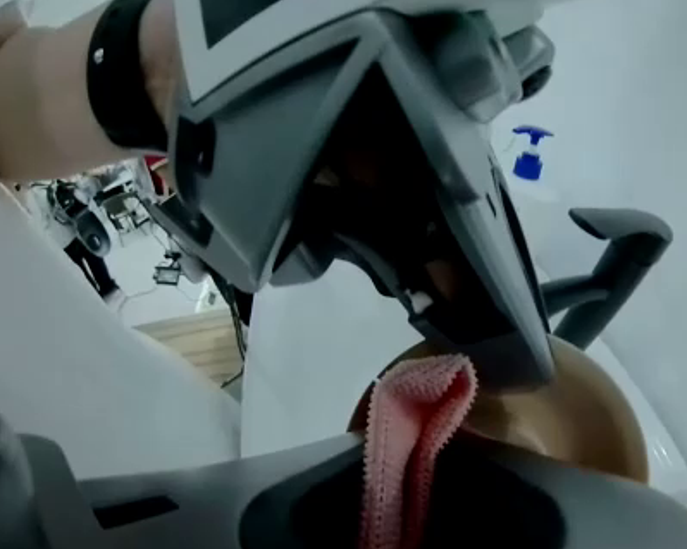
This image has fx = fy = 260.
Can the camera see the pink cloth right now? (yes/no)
Yes
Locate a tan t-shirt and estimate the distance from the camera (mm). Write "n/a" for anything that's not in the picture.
n/a
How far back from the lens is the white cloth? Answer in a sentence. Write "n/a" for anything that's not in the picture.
n/a
